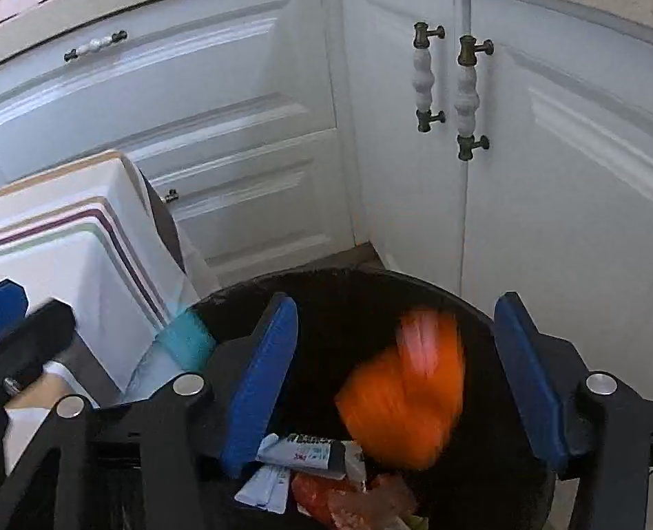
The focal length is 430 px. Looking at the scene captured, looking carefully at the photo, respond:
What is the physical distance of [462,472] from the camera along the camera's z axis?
29.5 cm

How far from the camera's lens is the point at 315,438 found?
1.089 feet

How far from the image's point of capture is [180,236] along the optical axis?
0.51 meters

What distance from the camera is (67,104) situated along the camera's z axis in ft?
1.99

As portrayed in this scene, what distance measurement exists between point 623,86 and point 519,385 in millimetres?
202

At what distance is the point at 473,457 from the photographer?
0.929 ft

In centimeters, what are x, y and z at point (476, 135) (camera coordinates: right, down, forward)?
(14.0, -12.1, 36.9)

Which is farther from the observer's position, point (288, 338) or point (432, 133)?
point (432, 133)

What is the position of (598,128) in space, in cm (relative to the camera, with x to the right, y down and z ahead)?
(17.2, -8.3, 22.0)

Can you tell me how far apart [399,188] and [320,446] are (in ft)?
1.45

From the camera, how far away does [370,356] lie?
346 mm

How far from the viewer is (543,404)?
0.07 m

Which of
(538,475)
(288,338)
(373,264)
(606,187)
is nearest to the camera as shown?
(288,338)

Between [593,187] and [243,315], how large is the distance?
0.27 metres

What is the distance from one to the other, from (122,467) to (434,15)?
429 mm

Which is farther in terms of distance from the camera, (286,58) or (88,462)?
(286,58)

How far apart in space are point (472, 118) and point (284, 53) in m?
0.45

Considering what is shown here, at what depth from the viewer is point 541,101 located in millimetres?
265

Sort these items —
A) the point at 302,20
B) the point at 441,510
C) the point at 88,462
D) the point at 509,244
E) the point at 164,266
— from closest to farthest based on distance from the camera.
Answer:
1. the point at 88,462
2. the point at 441,510
3. the point at 509,244
4. the point at 164,266
5. the point at 302,20

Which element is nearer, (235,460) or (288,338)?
(235,460)

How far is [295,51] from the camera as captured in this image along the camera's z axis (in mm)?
664

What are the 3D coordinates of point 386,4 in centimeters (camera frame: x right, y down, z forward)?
(6.5, -32.2, 45.3)

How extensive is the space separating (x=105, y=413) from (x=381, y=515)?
0.30 m
